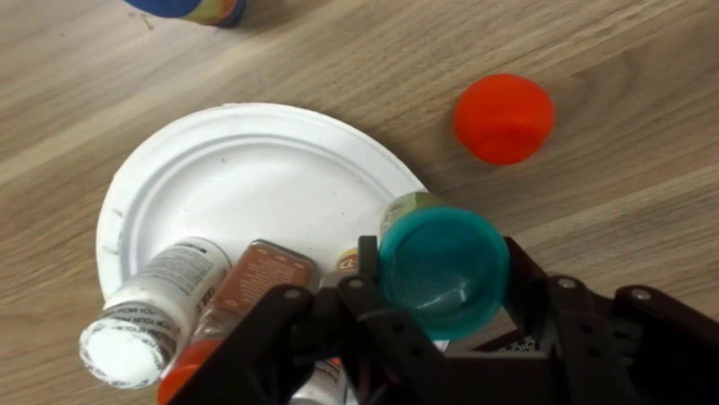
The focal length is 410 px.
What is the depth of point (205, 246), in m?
0.253
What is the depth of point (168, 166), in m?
0.228
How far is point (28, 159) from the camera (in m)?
0.249
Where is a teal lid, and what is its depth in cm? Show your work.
Location: (442, 270)
Edge pixels: (394, 223), (495, 311)
Span in the image = √((495 − 394)² + (311 − 223)²) = 134 px
True span ≈ 4.9 cm
Depth = focal length × true span / span in the image = 410 × 4.9 / 134 = 15.0 cm
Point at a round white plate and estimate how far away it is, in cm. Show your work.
Location: (253, 170)
Edge pixels: (102, 209), (410, 171)
Span in the image = √((410 − 102)² + (209 − 171)²) = 310 px
True span ≈ 17.7 cm
Depth = focal length × true span / span in the image = 410 × 17.7 / 310 = 23.4 cm
